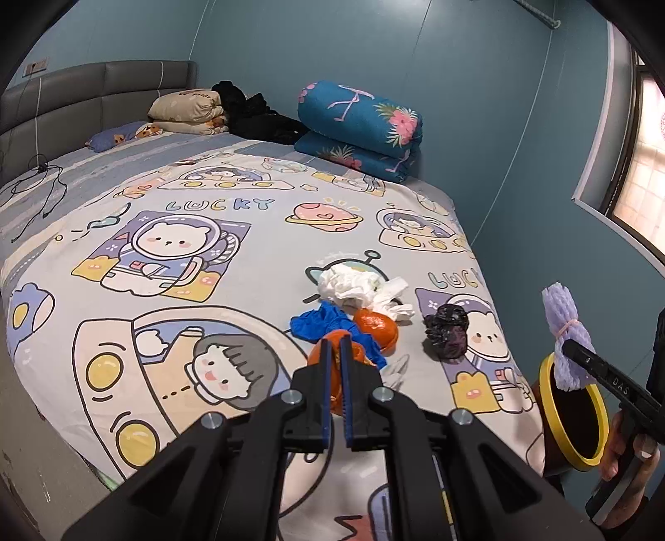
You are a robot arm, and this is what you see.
Prompt: how far is it the point at (x=325, y=131) to the point at (x=280, y=68)
Options: 171.8 centimetres | 86.0 centimetres
Response: 86.0 centimetres

Prompt: What's the distance to the point at (x=442, y=375) from the camera position?
Options: 29.7 centimetres | 44.7 centimetres
Response: 29.7 centimetres

Prompt: How much farther from the camera is the point at (x=168, y=209) than the point at (x=173, y=354)?
Options: 12.7 centimetres | 23.4 centimetres
Response: 23.4 centimetres

Prompt: What's the camera depth reading for the point at (x=280, y=68)?
Options: 60.2 centimetres | 132.4 centimetres
Response: 132.4 centimetres

Prompt: What's the camera's distance to the point at (x=175, y=122)?
Options: 125.2 centimetres | 69.3 centimetres | 38.3 centimetres | 21.2 centimetres
Response: 125.2 centimetres

Prompt: Estimate depth: the point at (x=325, y=131).
Options: 249.3 centimetres | 113.5 centimetres
Response: 113.5 centimetres

Prompt: At what distance from the camera does the point at (x=511, y=152) appear?
Options: 244.7 centimetres | 122.4 centimetres
Response: 122.4 centimetres

